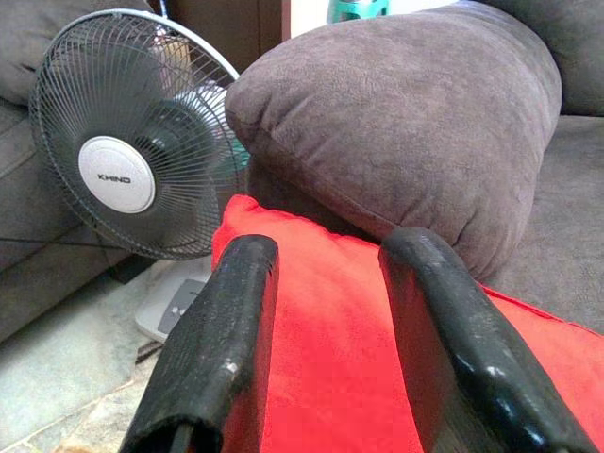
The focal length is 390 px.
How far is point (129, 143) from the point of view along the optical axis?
0.433m

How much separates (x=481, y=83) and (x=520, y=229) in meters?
0.130

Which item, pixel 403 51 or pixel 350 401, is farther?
pixel 403 51

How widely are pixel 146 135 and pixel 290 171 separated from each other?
256mm

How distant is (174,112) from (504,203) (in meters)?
0.376

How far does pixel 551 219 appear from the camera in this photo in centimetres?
35.9

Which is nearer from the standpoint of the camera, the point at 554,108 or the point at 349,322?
the point at 349,322

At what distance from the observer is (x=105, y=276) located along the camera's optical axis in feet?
2.773

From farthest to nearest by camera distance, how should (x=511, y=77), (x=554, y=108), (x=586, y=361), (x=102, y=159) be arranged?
(x=554, y=108) > (x=102, y=159) > (x=511, y=77) > (x=586, y=361)

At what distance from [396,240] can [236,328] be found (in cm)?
5.1

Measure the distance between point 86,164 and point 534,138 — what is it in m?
0.487

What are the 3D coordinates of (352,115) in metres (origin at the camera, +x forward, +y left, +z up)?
(0.271, -0.034, 0.078)

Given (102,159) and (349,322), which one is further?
(102,159)

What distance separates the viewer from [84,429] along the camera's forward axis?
0.595 metres

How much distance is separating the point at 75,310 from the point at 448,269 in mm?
874

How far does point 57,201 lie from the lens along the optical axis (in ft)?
1.901

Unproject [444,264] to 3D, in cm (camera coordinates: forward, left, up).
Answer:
(7.7, -2.8, -0.8)

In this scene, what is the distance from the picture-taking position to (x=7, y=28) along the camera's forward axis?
0.522 m

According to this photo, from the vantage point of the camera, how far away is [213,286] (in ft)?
0.236

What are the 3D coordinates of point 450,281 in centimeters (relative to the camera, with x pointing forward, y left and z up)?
(7.1, -2.8, -1.1)

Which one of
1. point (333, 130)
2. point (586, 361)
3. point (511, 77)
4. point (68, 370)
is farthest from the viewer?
point (68, 370)

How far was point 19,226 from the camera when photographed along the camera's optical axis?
545 millimetres

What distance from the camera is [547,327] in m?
0.224
